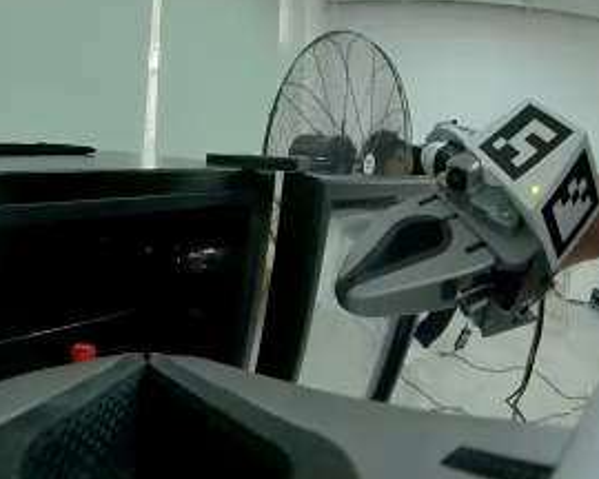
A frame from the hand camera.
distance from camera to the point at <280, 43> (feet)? 8.9 feet
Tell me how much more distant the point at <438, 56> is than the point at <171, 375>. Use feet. 10.9 feet
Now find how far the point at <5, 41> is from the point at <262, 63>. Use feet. 6.7 feet
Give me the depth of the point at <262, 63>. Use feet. 7.8 feet
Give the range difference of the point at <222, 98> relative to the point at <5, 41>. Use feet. 4.2 feet
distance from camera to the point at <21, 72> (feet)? 2.1 feet
